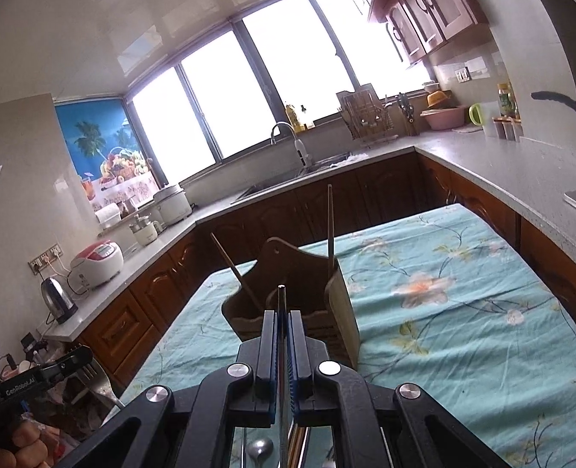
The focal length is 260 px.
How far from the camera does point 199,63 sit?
1716 mm

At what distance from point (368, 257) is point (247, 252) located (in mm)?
1137

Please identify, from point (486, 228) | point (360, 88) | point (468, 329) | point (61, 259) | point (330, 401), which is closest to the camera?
point (330, 401)

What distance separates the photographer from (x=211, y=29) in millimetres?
1552

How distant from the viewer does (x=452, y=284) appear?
1.115 feet

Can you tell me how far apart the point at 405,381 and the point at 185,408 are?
0.27 meters

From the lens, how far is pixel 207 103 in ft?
6.08

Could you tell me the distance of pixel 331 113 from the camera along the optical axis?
1.71 metres

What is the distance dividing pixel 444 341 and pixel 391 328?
8.0 centimetres

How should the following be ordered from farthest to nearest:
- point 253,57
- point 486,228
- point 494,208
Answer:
1. point 253,57
2. point 494,208
3. point 486,228

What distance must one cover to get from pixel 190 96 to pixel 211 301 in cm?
188.1

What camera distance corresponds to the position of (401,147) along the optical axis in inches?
47.21

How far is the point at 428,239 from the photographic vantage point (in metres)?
0.48

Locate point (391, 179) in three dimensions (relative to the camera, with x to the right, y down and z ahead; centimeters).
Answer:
(51.8, -27.6, 122.6)

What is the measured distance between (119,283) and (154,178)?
1430 millimetres

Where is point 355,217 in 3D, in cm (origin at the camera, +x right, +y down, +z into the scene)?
(35.6, -9.0, 135.1)

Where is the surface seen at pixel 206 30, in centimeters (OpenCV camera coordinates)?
(-62.0, -163.5, 154.9)

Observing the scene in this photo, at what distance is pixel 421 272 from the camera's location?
0.40m

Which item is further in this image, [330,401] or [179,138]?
[179,138]

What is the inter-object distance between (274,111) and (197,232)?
3.343ft

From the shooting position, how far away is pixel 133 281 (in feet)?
3.42

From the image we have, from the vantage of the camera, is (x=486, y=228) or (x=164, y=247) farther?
(x=164, y=247)

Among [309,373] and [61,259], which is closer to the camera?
[309,373]
